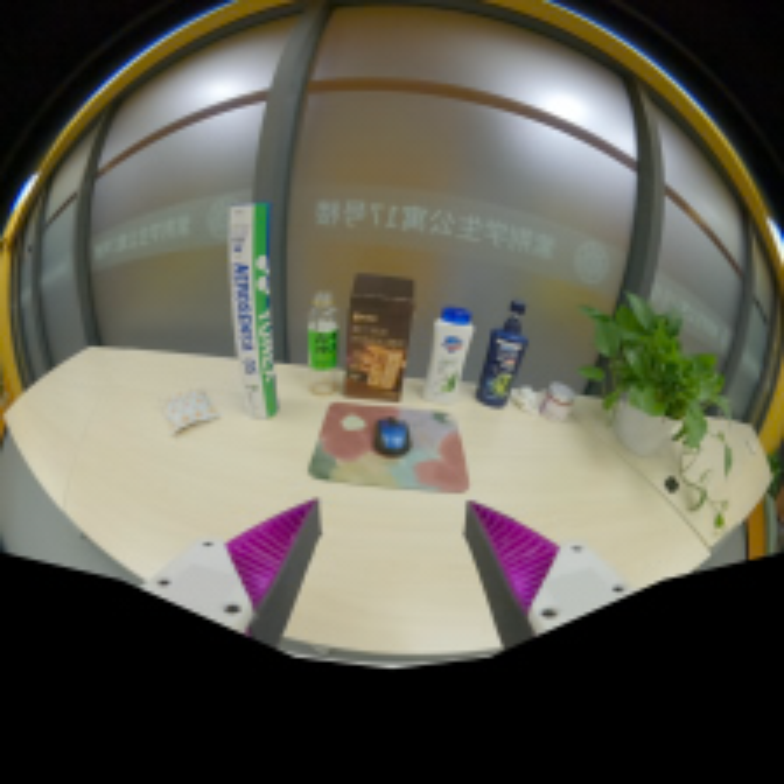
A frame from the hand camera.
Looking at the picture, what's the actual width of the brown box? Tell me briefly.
I'd say 11.1cm.
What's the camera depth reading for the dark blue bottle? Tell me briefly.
58.5cm from the camera.
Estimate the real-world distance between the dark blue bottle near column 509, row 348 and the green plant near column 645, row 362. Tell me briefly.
Close to 31.2cm.
